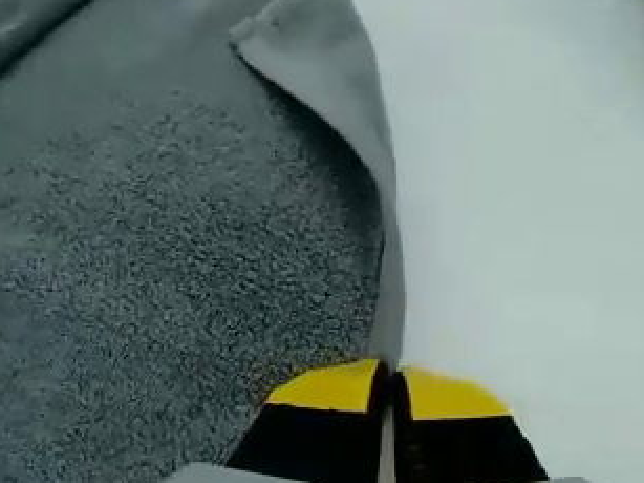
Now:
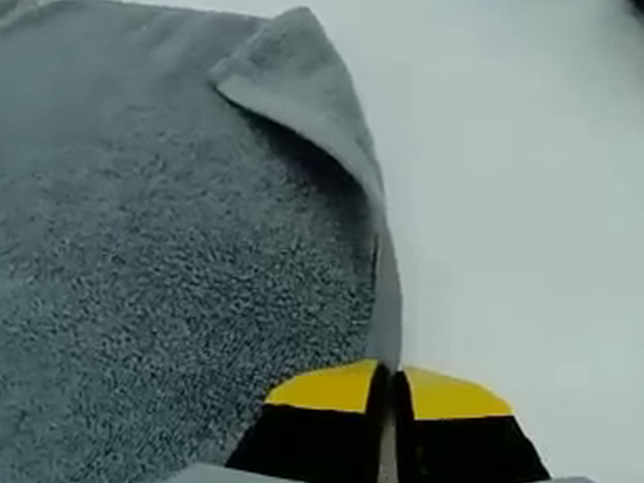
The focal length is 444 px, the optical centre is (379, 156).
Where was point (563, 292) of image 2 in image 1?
[570, 307]
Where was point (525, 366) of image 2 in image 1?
[523, 379]
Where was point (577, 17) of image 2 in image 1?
[622, 18]
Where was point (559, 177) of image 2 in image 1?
[581, 185]
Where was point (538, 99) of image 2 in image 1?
[569, 99]
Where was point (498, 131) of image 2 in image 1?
[525, 128]
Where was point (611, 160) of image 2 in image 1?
[635, 173]
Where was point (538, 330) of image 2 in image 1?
[541, 344]
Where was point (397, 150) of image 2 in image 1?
[421, 136]
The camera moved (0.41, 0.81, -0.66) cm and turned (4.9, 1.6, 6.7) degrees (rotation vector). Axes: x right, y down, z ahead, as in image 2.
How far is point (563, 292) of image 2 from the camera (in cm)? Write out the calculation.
In image 1: (570, 307)
Lens distortion: too large to triangulate
Depth by eye: about 13.7 cm
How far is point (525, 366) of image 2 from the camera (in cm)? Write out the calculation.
In image 1: (523, 379)
Lens distortion: too large to triangulate
Depth by eye: about 11.8 cm
